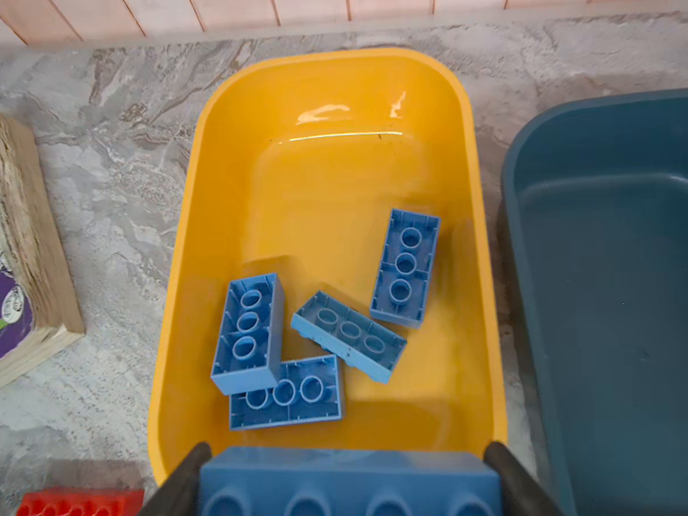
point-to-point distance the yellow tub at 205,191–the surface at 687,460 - 29.9 centimetres
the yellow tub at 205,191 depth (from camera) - 23.2 centimetres
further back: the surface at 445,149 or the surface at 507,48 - The surface at 507,48
